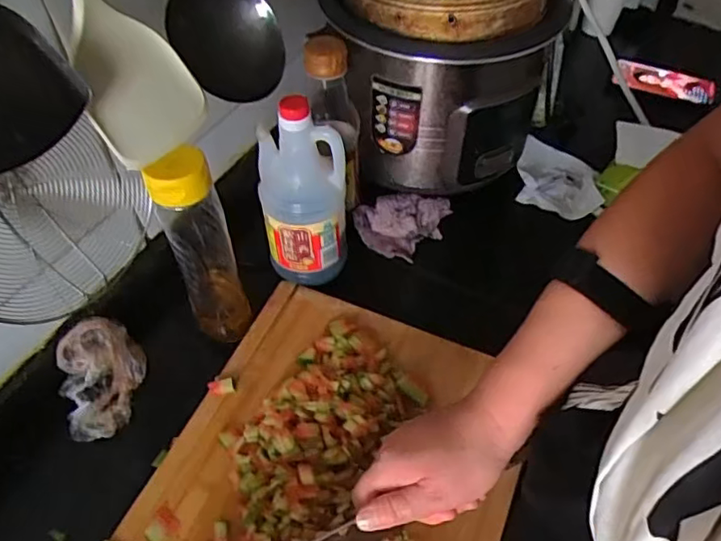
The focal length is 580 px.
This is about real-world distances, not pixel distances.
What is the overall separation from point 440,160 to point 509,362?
338 mm

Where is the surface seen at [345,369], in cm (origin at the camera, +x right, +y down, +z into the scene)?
(-1.4, 9.3, 54.6)

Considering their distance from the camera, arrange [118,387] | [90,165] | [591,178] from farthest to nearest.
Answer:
[591,178] > [118,387] > [90,165]

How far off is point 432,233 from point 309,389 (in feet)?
0.870

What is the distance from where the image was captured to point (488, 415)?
1.232ft

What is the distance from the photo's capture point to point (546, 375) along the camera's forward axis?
1.218 feet

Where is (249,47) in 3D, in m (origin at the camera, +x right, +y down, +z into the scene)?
(-0.092, -0.185, 0.480)

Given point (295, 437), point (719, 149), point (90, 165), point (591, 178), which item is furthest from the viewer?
point (591, 178)

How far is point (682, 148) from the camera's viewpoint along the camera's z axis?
0.356 m

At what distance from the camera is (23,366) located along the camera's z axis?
53.5 centimetres

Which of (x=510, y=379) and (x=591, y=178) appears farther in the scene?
(x=591, y=178)

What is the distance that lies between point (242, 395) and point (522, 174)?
0.441 m

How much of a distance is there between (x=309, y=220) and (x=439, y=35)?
22.2 centimetres

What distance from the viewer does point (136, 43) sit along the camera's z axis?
0.418 meters

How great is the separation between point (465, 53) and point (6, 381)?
525 millimetres

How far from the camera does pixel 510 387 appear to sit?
0.375m

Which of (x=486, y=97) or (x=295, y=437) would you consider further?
(x=486, y=97)

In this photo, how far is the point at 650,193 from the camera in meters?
0.364

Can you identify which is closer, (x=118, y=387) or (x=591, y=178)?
(x=118, y=387)

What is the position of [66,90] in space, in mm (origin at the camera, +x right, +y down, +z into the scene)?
(-190, -116, 375)

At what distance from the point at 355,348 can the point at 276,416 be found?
0.106 meters

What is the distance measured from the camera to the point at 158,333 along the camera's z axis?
620 millimetres

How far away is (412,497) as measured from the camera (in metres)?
0.374
